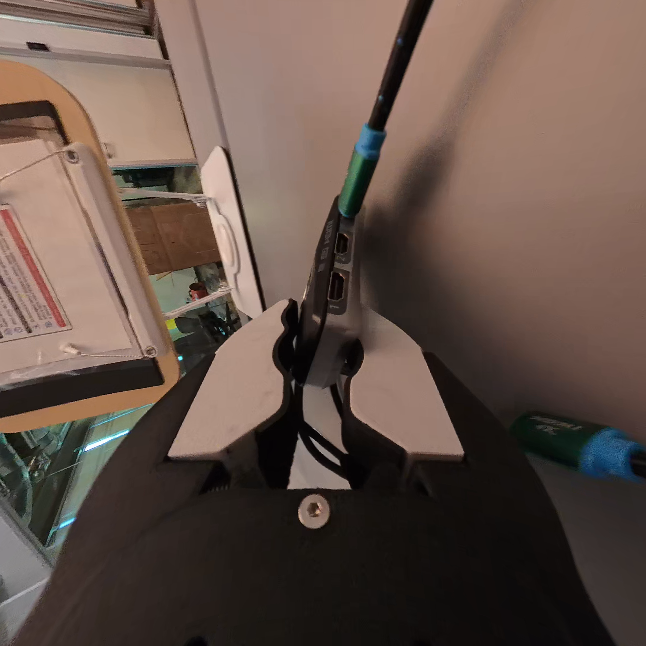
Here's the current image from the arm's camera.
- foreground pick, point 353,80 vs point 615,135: Point 615,135
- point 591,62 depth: 7 cm
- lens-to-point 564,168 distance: 8 cm
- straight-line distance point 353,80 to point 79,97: 422 cm
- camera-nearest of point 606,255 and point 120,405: Point 606,255
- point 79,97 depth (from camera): 275 cm
